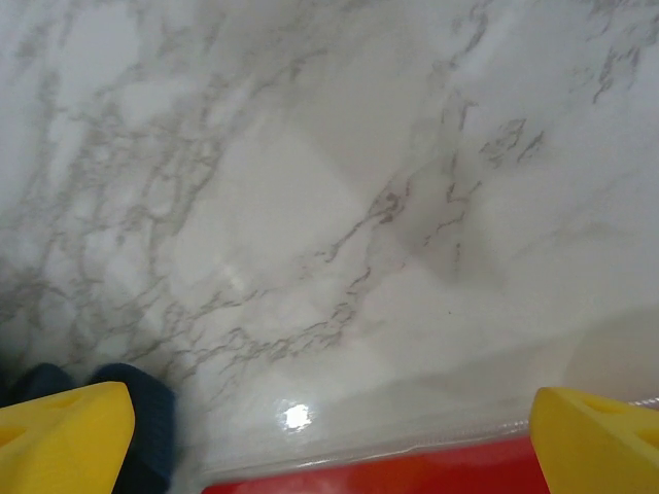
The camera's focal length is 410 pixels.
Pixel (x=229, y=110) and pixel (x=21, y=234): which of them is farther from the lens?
Seen from the camera, of pixel (x=229, y=110) and pixel (x=21, y=234) the further one is pixel (x=21, y=234).

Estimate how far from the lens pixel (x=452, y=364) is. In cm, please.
From where the picture was taken, pixel (x=452, y=364) is about 11.5 centimetres away.

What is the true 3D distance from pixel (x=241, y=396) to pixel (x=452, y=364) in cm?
Measured point to point, pixel (x=241, y=396) and pixel (x=452, y=364) are 7.7 centimetres apart.

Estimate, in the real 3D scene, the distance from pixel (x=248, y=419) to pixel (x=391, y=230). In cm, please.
The estimated distance from pixel (x=391, y=230) to pixel (x=248, y=419) is 8.5 centimetres.

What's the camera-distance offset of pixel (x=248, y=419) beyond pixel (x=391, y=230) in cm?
From the camera, pixel (x=248, y=419) is more distant than pixel (x=391, y=230) by 2.2 centimetres.

